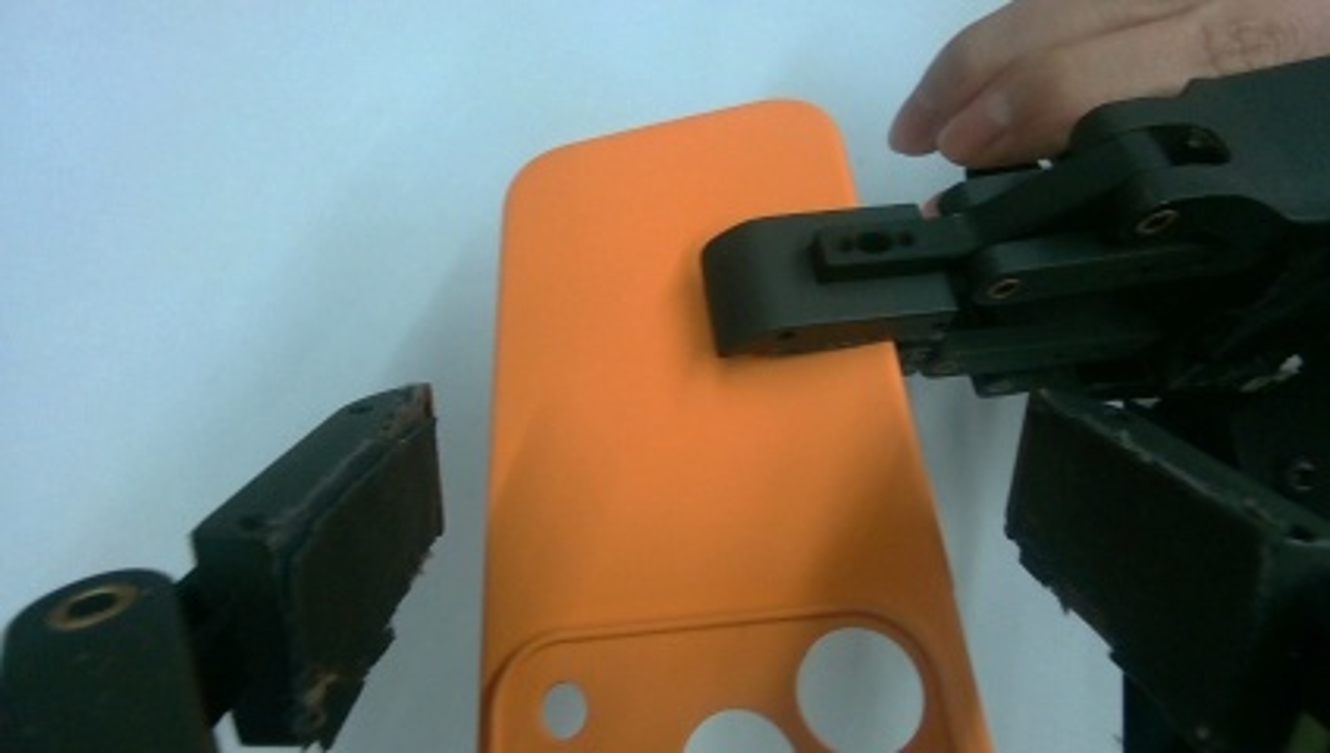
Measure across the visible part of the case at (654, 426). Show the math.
Real span ≈ 7.4 cm
Endpoints: (494, 426), (914, 426)
Span in the image = 914 - 494 = 420 px
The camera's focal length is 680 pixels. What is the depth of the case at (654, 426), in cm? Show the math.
Distance = focal length * real span / span in the image = 680 * 7.4 / 420 = 12.0 cm
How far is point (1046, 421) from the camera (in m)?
0.082
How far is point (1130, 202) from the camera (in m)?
0.096
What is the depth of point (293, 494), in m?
0.068
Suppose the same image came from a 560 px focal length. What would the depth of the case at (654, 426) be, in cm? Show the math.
Distance = focal length * real span / span in the image = 560 * 7.4 / 420 = 9.9 cm
